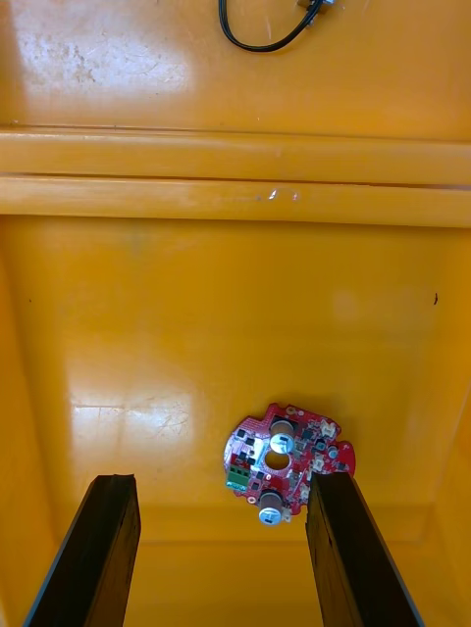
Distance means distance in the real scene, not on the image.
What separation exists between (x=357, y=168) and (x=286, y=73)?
0.262 ft

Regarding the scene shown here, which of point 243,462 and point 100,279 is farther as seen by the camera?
point 243,462

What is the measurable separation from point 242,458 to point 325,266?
147mm

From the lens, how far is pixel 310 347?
0.820ft

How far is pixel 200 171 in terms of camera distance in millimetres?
150

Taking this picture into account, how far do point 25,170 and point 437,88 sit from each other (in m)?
0.20

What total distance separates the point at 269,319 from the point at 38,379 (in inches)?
6.22

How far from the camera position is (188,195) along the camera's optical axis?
0.498ft

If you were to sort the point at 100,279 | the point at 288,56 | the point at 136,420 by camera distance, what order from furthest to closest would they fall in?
the point at 136,420 > the point at 100,279 > the point at 288,56

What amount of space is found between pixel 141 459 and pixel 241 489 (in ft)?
0.25

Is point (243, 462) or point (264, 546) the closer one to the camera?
point (243, 462)

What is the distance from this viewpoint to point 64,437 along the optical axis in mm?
275

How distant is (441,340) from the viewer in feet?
0.82

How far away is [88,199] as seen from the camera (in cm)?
15.2

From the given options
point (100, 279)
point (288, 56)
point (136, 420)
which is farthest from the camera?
point (136, 420)

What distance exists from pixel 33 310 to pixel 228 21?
0.19 meters

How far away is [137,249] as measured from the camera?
0.735ft

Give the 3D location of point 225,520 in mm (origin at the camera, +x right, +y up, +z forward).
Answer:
(-1, -173, 306)

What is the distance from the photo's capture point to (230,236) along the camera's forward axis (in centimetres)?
22.2

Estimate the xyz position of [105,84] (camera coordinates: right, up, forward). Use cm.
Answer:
(-6.1, 11.2, 19.4)

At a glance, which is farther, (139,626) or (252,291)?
(139,626)

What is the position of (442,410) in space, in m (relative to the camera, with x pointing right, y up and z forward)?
(0.153, -0.076, 0.271)

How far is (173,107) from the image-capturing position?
0.20 m
